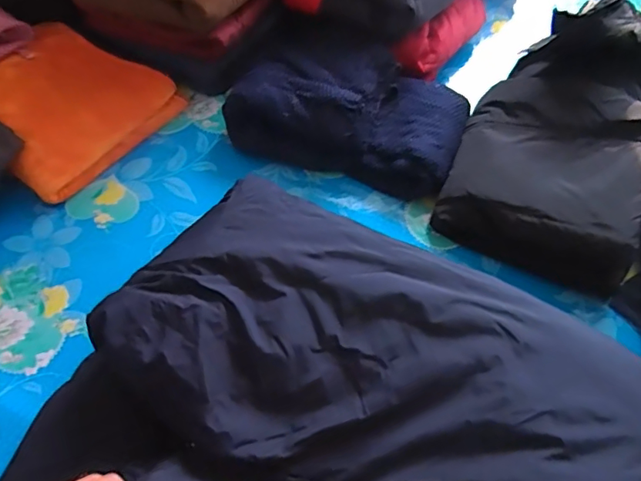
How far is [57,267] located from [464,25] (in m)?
0.816

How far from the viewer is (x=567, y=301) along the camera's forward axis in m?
0.750

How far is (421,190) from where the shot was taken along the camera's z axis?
2.686 ft

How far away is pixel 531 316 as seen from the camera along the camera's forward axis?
58.3 centimetres

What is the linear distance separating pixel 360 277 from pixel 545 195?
1.054 feet

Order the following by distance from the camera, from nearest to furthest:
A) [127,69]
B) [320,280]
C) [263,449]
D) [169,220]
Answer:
1. [263,449]
2. [320,280]
3. [169,220]
4. [127,69]

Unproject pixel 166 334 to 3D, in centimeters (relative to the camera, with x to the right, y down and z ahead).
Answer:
(-16.3, 10.0, 53.8)

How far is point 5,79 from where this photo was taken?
842 mm

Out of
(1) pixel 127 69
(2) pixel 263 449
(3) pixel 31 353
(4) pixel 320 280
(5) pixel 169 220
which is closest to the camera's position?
(2) pixel 263 449

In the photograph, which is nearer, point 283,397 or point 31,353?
point 283,397

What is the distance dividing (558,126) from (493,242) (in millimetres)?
210

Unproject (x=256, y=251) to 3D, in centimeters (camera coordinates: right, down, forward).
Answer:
(-7.5, 1.3, 59.3)

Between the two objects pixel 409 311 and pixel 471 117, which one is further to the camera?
pixel 471 117

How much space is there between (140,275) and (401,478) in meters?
0.365

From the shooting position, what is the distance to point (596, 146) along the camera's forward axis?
0.748 metres

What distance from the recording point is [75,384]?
1.972 feet

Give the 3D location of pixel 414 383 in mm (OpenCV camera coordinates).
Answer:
(101, 154, 548)

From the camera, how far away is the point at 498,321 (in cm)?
57.2

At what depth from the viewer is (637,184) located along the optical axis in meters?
0.706

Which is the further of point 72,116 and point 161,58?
point 161,58

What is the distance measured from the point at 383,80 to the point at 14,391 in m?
0.693

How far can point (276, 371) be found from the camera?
54.3 cm

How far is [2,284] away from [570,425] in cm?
75.4
